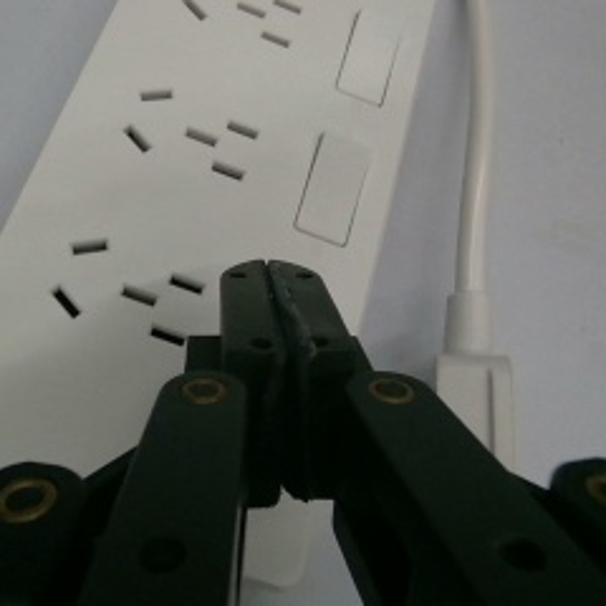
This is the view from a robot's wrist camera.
Would the small white rectangle located at (342, 157) make it through a 28 mm-wide passage? True or false? true
From the camera, how far is the small white rectangle located at (342, 157)? Use mm. 141 mm
What depth does the camera see the power strip at? Use mm. 135 mm
